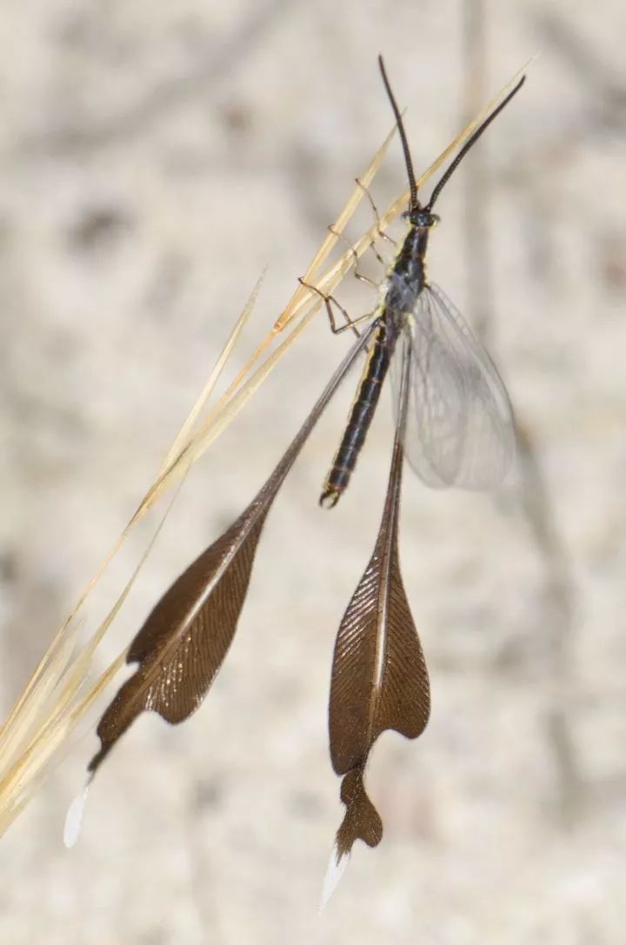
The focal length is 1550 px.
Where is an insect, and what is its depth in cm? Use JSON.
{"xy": [378, 603], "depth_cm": 9.6}
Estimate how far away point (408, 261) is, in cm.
12.2
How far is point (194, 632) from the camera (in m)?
0.093
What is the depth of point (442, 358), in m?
0.122
